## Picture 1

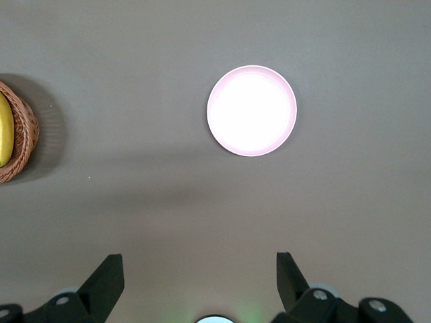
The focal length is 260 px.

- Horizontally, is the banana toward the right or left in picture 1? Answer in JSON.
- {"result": "left"}
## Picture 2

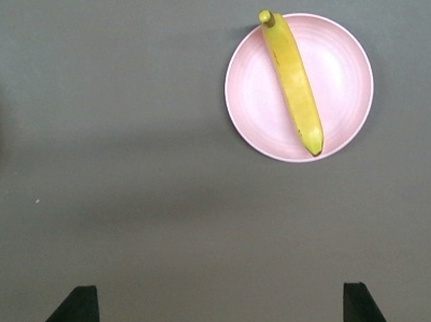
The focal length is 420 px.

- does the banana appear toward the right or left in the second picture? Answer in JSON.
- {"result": "right"}
